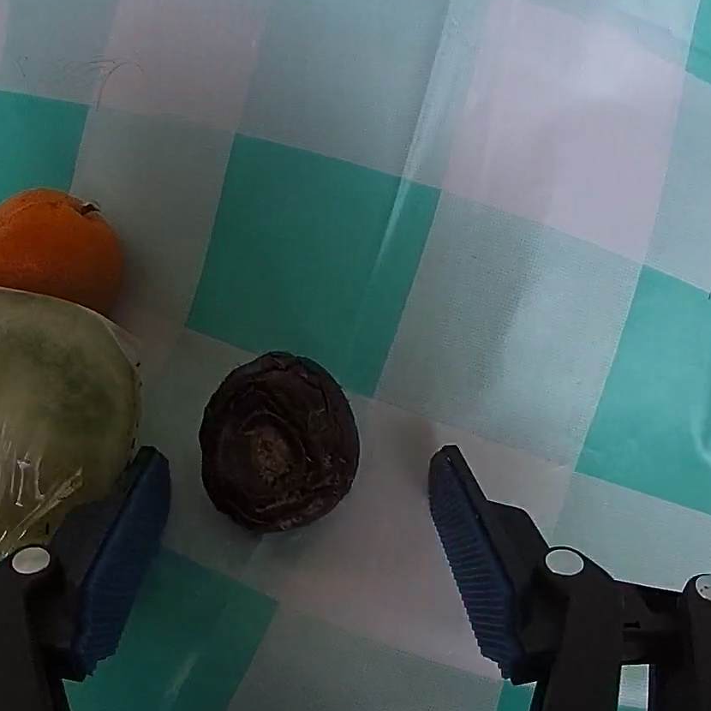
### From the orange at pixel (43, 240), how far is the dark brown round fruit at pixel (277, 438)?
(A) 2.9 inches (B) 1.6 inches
(A) 2.9 inches

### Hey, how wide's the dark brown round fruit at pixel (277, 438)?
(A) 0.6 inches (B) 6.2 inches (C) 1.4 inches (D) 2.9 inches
(C) 1.4 inches

